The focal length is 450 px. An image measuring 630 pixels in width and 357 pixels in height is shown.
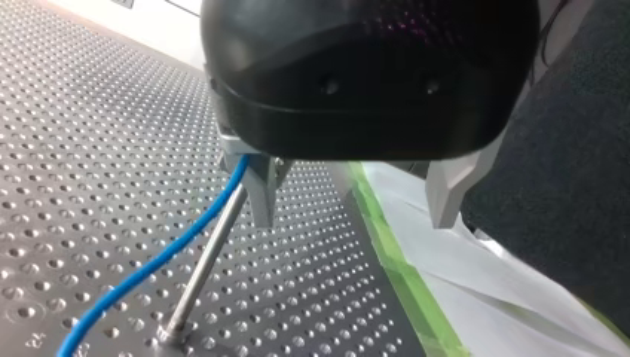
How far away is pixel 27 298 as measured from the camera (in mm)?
224

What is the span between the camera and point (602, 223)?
28.37 inches

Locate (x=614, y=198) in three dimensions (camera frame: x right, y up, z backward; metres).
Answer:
(0.462, -0.009, -0.710)

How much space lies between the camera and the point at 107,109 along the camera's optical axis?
1.531ft

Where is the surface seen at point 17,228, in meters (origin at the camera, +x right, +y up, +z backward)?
(-0.175, -0.021, -0.261)

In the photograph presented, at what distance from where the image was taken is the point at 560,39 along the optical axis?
115.7cm

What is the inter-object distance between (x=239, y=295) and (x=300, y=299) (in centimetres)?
5.1

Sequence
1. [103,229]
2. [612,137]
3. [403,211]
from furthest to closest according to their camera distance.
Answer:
[612,137] > [403,211] > [103,229]

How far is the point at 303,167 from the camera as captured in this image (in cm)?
60.8

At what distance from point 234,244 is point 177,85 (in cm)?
38.5

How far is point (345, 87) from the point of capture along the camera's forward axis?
7.9cm

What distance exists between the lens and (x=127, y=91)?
54.0cm

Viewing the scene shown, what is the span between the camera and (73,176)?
0.34 m

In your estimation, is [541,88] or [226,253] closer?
[226,253]

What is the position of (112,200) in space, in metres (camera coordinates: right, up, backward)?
(-0.152, -0.005, -0.331)

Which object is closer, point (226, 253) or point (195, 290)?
point (195, 290)

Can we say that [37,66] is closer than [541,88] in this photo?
Yes

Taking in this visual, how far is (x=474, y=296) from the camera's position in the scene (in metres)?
0.51

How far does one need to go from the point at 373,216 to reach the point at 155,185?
285mm

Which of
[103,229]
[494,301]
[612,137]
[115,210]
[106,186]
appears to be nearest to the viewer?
[103,229]

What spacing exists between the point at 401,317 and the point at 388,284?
0.154ft

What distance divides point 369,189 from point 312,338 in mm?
382

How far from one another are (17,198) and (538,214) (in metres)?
0.76
